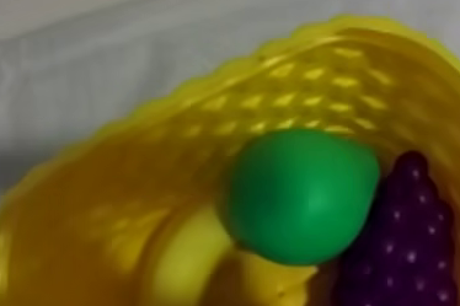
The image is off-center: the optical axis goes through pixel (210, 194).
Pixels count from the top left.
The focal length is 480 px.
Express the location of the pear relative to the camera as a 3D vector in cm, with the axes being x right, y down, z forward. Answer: (3.9, 0.1, 20.6)
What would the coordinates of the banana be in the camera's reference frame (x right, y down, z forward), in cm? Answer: (-2.0, 5.0, 24.2)
